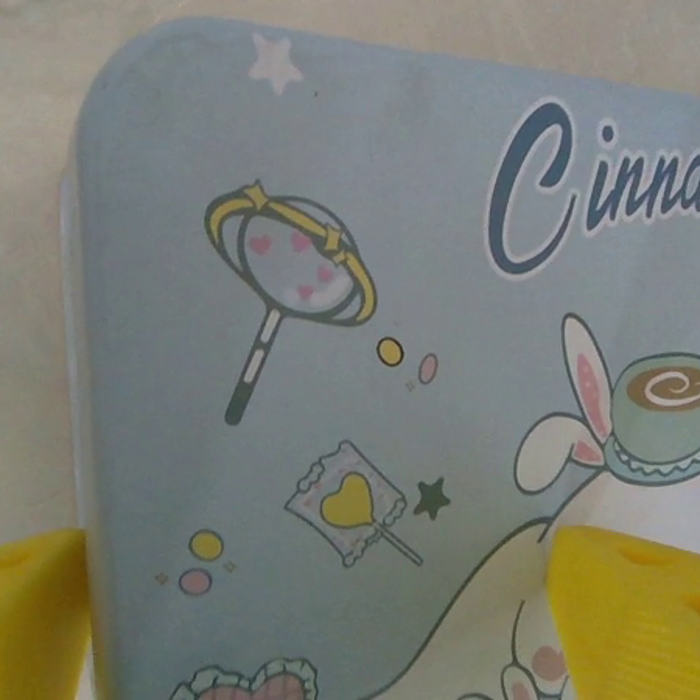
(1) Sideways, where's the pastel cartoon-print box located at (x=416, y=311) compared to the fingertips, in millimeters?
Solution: 13 to the right
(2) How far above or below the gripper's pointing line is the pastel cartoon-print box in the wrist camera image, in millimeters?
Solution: 37 up
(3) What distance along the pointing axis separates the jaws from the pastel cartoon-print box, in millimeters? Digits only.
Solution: 10
